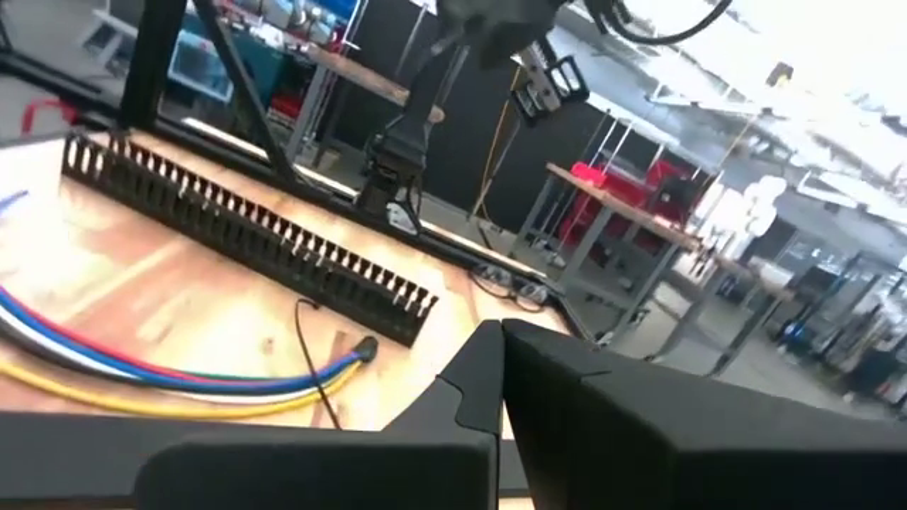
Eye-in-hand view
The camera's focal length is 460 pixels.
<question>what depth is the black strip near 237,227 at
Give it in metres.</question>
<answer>0.46 metres</answer>
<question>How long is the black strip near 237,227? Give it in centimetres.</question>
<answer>41 centimetres</answer>
